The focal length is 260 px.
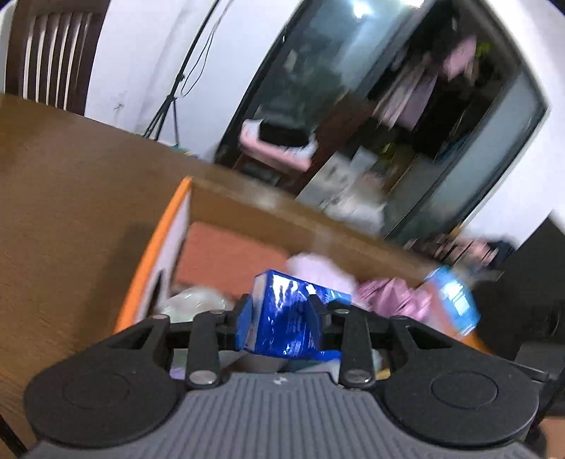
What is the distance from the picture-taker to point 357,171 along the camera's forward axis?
345.9cm

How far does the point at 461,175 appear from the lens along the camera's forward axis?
6.312ft

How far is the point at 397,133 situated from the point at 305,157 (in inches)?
95.58

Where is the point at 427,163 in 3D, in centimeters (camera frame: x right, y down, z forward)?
(185.1, -92.2, 291.1)

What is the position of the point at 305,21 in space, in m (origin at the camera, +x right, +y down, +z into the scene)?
(0.147, -1.282, 1.191)

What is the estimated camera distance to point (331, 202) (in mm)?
2237

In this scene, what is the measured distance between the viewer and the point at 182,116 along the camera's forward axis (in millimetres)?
1431

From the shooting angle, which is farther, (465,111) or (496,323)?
(465,111)

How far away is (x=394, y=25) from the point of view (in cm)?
122.8

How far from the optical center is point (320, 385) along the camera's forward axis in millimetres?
58

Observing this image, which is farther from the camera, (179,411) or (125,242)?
(125,242)

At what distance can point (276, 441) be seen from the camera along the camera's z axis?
0.130 ft

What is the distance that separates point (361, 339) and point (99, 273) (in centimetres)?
20.4

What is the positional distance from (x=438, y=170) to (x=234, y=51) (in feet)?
8.266

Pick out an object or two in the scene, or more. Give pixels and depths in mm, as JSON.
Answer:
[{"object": "blue bag", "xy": [456, 300], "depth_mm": 364}, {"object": "blue pack", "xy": [283, 318], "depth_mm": 140}, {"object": "box", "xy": [155, 247], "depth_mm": 148}]

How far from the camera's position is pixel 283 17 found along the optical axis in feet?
3.686

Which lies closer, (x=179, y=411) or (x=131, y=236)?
(x=179, y=411)

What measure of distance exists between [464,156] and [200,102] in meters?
2.101
